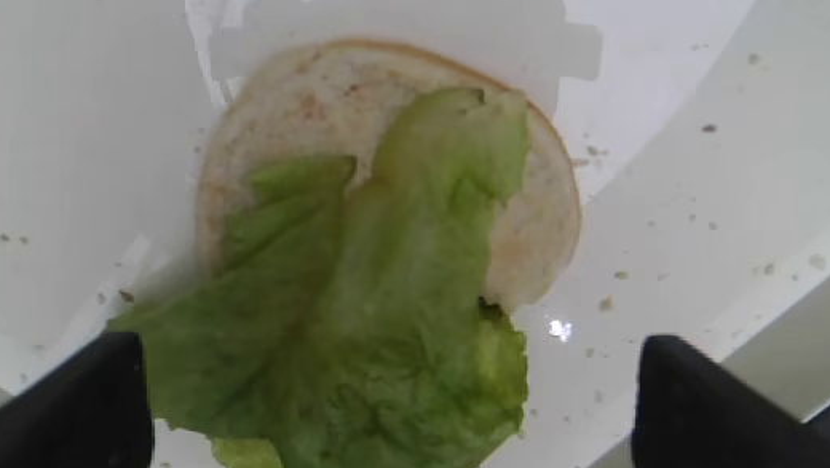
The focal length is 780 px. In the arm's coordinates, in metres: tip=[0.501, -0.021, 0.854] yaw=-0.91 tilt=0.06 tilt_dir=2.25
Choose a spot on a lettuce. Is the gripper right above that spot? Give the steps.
Lettuce: at (345, 368)
Spot straight below the gripper: (405, 240)
Error right in the picture ≈ -0.014 m
Error up in the picture ≈ -0.034 m
Picture right, in the arm's axes = (cos(yaw), sin(yaw)) = (cos(-0.91), sin(-0.91)) = (0.614, -0.790)
Picture up, in the arm's axes = (-sin(yaw), cos(yaw)) = (0.790, 0.614)
Move = error right × picture right + error up × picture up = -0.014 × (0.614, -0.790) + (-0.034) × (0.790, 0.614) = (-0.035, -0.010) m
Goal = tip + move = (0.501, -0.021) + (-0.035, -0.010) = (0.466, -0.031) m
Distance to move = √((-0.035)² + (-0.010)²) = 0.036 m
Lined up (within 0.02 m)? 0.036 ≥ 0.02, so no
